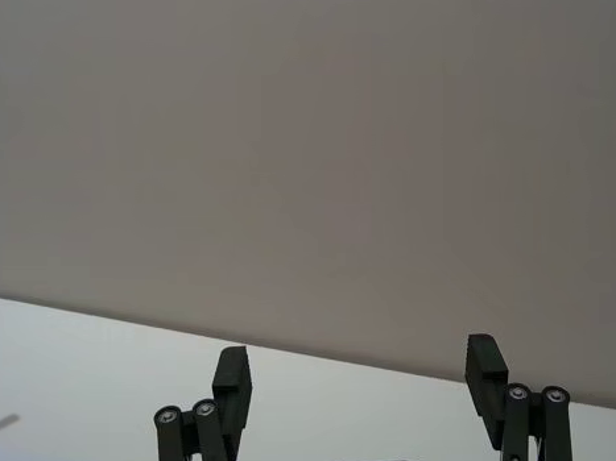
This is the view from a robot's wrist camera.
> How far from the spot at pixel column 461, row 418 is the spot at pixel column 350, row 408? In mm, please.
approx 86mm
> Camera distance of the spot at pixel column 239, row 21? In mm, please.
367mm, roughly.
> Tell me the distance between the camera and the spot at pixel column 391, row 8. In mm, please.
It's roughly 332mm from the lens.
